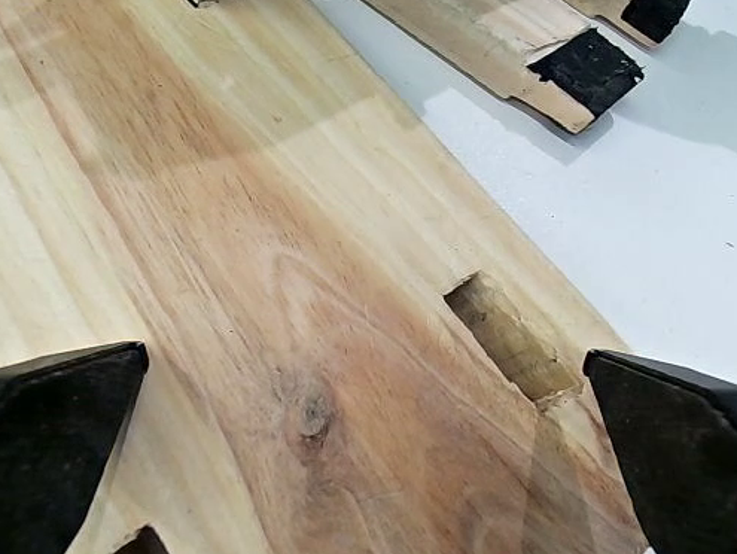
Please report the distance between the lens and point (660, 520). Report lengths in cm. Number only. 6.7
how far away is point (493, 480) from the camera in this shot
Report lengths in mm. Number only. 93
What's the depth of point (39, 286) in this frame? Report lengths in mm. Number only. 101
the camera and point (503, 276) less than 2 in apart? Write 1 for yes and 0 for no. 0
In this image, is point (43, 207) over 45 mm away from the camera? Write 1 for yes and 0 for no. 1
